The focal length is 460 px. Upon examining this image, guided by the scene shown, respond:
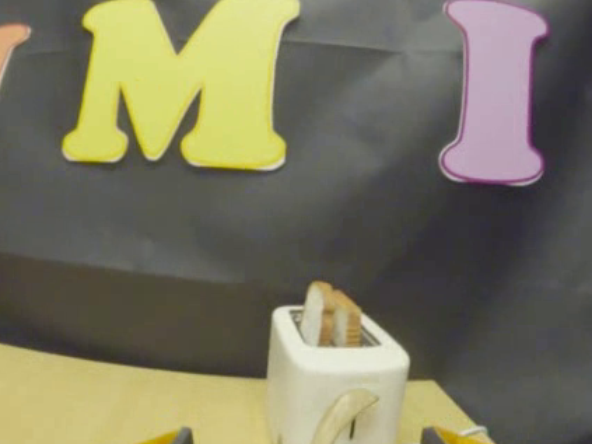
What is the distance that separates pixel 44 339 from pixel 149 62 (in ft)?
1.808

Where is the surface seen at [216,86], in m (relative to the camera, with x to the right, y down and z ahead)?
(-0.115, -0.227, 0.643)

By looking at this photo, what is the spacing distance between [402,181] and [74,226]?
0.497 metres

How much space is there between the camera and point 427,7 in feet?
2.014

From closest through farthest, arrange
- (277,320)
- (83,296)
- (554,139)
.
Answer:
1. (277,320)
2. (554,139)
3. (83,296)

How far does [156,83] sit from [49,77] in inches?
8.61

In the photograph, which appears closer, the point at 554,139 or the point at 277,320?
the point at 277,320

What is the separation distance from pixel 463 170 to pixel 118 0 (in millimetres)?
642

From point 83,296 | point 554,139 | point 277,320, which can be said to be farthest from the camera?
point 83,296

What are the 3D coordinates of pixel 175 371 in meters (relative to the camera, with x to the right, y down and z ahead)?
(-0.194, 0.267, 0.685)

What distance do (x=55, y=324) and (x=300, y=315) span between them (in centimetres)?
43.2

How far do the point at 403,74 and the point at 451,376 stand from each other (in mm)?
528

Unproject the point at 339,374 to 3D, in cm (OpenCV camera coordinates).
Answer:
(4.0, 15.6, 39.7)

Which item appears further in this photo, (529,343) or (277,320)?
(529,343)

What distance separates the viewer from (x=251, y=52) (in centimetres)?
63.7

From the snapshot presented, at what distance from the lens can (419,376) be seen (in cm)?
68.4

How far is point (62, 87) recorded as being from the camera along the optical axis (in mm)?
680

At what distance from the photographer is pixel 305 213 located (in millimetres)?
631

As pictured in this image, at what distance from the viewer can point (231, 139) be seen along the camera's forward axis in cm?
64.0

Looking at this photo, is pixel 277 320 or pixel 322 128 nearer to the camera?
pixel 277 320

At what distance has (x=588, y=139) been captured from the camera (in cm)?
59.7

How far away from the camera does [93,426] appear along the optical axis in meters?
0.472

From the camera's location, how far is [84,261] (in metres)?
0.664
